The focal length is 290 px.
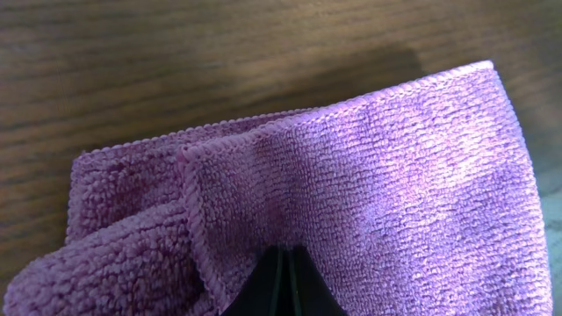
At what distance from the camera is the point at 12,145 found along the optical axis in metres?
0.087

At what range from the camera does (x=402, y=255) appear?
94 mm

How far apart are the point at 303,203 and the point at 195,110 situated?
0.052 metres

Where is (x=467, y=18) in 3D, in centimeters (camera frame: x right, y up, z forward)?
(10.2, 7.7, 15.6)

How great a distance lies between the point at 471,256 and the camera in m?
0.098

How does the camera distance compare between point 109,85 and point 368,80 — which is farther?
point 368,80

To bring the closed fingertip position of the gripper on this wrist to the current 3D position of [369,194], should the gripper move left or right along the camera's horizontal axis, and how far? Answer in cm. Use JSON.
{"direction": "right", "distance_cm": 2.9}

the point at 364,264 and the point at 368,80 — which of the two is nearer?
the point at 364,264

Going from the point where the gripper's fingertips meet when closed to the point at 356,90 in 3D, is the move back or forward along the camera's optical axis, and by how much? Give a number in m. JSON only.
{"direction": "forward", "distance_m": 0.032}

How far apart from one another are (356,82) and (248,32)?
52 millimetres

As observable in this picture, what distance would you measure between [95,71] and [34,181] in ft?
0.131

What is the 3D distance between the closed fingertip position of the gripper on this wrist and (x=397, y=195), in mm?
45

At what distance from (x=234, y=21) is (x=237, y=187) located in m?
0.070

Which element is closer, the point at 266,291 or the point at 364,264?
the point at 266,291

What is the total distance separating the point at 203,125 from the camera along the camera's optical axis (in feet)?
0.344

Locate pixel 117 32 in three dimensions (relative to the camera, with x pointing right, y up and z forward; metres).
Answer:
(-0.059, 0.045, 0.100)

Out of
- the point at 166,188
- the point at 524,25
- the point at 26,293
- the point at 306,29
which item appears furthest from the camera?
the point at 524,25

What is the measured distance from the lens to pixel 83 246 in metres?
0.069

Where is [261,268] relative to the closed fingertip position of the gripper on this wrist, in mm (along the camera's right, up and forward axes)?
(-5, 5, -20)

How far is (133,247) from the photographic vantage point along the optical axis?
2.80 inches

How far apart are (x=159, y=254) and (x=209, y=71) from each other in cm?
6.8

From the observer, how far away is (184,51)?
0.107 m

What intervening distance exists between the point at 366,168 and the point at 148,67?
0.277 feet

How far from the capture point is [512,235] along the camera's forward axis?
0.321ft

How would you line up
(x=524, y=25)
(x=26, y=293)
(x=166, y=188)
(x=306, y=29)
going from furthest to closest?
(x=524, y=25)
(x=306, y=29)
(x=166, y=188)
(x=26, y=293)

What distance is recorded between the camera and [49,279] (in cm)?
6.3

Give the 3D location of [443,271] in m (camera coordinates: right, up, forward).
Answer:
(0.054, -0.038, 0.095)
